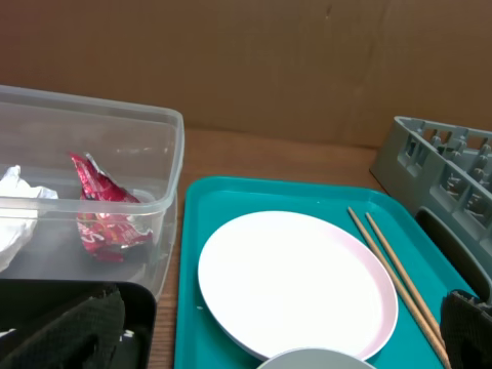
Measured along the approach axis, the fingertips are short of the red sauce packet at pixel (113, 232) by 4.5 in.
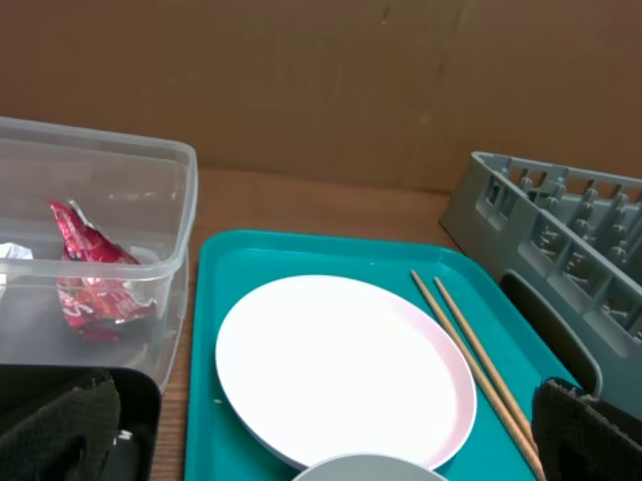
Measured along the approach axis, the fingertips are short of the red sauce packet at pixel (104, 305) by 4.6 in.
